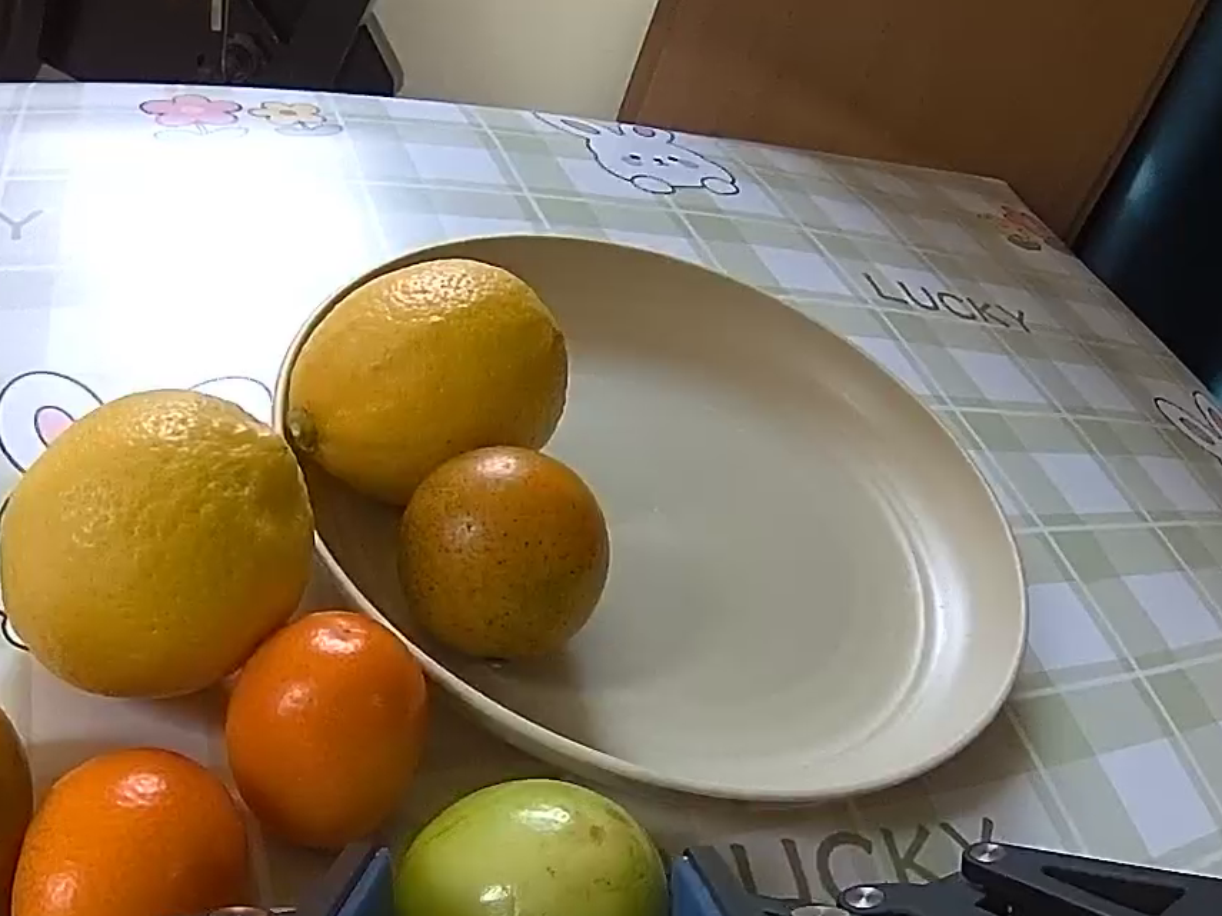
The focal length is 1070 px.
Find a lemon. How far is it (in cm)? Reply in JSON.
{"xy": [157, 538], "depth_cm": 16.6}
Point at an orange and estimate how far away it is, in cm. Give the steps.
Position in the image: (323, 719)
Endpoints: (326, 612), (326, 848)
Apparent size = 848 − 612 = 236 px
Physical size ≈ 4.1 cm
Distance from the camera = focal length × physical size / apparent size = 1070 × 4.1 / 236 = 18.6 cm
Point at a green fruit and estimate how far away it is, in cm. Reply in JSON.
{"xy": [530, 899], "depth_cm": 14.4}
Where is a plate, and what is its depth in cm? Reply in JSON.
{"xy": [808, 622], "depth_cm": 26.4}
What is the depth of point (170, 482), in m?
0.17
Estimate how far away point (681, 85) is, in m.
0.61
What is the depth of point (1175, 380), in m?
0.46
